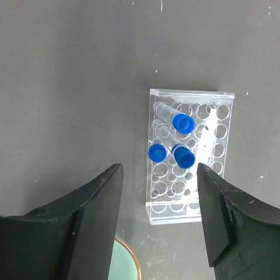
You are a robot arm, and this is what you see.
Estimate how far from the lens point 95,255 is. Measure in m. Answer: 0.091
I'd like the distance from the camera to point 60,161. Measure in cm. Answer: 23.7
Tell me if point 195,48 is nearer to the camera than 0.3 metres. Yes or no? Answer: yes
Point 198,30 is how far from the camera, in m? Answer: 0.222
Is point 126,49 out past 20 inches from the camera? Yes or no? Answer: no
